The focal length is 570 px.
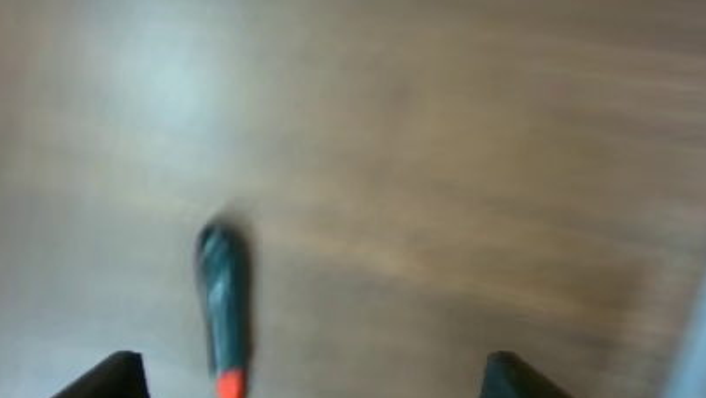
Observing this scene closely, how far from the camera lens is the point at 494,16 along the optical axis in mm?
288

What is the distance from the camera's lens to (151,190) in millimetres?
299

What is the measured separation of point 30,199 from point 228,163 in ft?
0.369

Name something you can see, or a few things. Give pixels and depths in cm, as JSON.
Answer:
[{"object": "screwdriver", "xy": [223, 319], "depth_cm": 29.1}]

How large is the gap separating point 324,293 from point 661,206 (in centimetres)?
17.5

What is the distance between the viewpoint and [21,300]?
305 mm

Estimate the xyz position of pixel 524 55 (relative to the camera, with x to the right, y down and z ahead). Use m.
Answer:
(0.086, -0.073, 0.289)

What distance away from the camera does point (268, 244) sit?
0.299 metres

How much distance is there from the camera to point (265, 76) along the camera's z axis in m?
0.293

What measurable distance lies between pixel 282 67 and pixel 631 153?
7.14 inches

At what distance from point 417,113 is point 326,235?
0.079 metres

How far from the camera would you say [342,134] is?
0.965 ft

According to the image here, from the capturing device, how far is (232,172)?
0.297 metres

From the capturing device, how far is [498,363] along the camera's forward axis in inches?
3.62

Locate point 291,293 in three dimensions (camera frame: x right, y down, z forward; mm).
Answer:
(-33, 49, 301)
